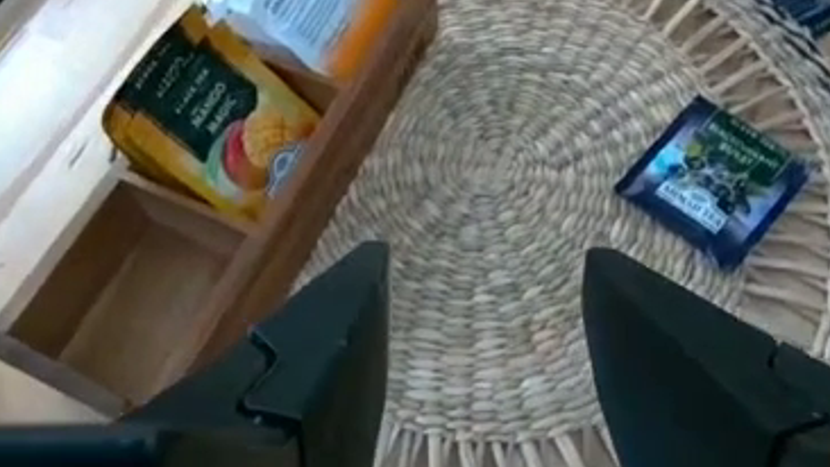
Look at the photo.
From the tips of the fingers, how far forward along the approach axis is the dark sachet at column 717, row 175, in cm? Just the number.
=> 21.8
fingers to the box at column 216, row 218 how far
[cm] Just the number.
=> 20.6
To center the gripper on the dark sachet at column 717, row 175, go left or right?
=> right
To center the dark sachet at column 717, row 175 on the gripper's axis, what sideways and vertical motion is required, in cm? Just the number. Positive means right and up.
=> 11.9, -6.6
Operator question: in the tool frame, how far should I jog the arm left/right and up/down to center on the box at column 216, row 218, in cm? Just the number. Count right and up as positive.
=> -9.7, -6.6
